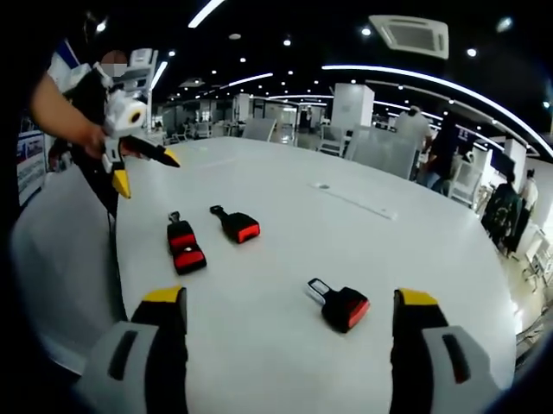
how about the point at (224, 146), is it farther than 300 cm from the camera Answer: No.
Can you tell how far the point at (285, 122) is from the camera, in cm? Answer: About 601.4 cm.
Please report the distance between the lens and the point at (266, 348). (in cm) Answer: About 15.9 cm.
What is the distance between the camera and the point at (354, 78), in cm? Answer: About 405.8 cm.
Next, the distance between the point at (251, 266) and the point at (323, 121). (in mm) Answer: About 6056 mm.
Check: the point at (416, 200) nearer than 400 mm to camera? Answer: No.
